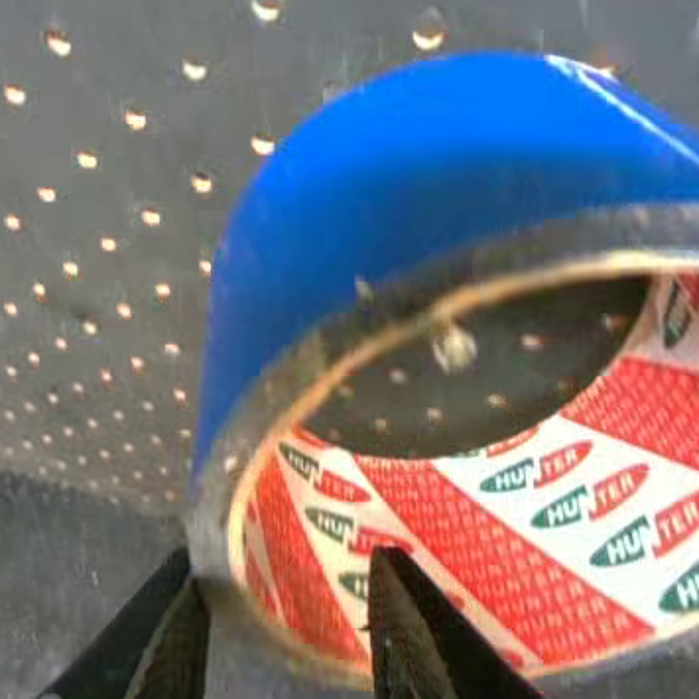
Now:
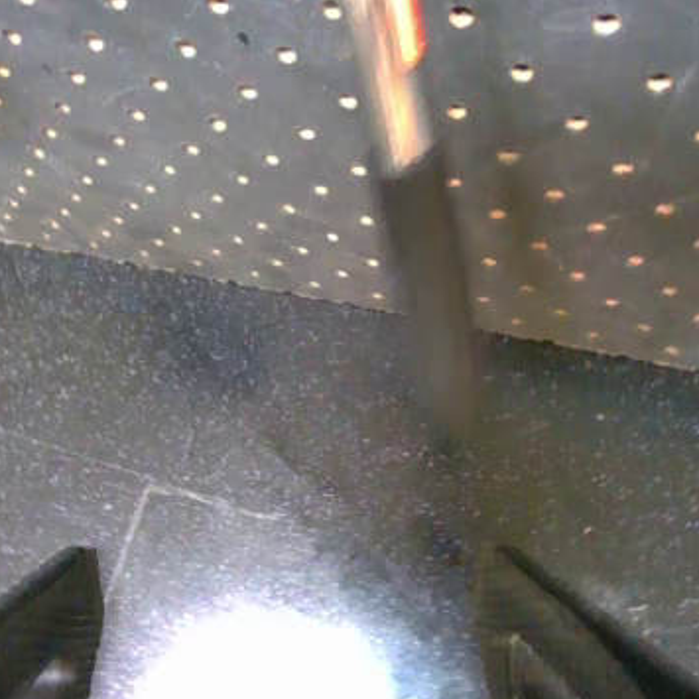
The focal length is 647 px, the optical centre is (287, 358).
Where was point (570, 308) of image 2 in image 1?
out of view
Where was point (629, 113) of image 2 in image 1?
out of view
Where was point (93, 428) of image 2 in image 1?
out of view
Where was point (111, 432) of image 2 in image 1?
out of view
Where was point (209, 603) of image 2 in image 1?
out of view
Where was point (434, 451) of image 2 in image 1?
out of view
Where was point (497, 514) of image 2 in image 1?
out of view
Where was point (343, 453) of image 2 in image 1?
out of view
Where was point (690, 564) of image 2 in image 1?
out of view
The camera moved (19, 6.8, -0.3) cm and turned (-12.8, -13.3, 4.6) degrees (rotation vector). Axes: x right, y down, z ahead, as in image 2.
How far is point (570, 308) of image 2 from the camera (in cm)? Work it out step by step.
In image 1: out of view, so can't triangulate
Depth by eye ≈ 21.4 cm
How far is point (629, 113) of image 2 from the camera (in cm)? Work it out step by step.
In image 1: out of view, so can't triangulate
Depth by eye ≈ 13.5 cm
